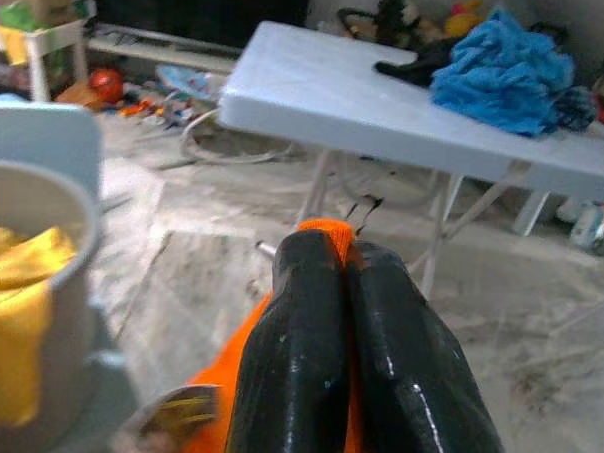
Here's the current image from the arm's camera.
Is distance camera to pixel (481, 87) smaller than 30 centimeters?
no
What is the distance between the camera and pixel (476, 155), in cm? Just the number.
51.7
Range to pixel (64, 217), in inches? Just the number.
21.5
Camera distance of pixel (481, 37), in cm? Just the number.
69.1
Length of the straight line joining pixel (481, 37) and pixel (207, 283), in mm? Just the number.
943
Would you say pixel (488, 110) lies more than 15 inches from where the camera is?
yes
